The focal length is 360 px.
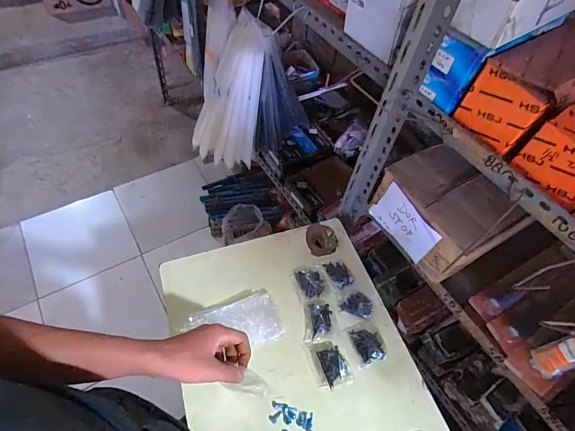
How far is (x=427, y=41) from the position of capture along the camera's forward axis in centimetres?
51.6

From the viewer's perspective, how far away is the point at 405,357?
657 mm

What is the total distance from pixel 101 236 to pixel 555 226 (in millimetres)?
1610

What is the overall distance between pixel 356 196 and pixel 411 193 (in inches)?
5.95

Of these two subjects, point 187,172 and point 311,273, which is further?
point 187,172

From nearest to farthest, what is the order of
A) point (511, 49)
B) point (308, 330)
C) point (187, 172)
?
point (511, 49) → point (308, 330) → point (187, 172)

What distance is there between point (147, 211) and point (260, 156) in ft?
2.596

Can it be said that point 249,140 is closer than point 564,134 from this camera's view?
No

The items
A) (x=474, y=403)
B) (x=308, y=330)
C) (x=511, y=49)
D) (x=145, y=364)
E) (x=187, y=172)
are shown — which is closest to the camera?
(x=145, y=364)

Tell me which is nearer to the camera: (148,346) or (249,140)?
(148,346)

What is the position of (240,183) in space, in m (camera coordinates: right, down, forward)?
(-0.229, -0.156, 1.780)

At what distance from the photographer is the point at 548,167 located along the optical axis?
47.6cm

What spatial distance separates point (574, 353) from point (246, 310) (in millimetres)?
472

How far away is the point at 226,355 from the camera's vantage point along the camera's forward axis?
0.535 metres

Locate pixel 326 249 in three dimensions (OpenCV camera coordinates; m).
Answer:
(0.081, 0.072, 0.775)

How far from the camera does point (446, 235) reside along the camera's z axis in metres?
0.608

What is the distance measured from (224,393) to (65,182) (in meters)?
1.562

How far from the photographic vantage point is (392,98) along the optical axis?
0.591 metres

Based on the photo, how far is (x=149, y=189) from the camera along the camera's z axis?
170.8 cm

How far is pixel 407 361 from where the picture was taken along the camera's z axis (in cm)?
65.3

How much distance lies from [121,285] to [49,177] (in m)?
0.733

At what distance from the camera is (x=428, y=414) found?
1.982 ft

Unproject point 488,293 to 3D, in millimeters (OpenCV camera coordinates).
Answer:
(372, 145, 683)
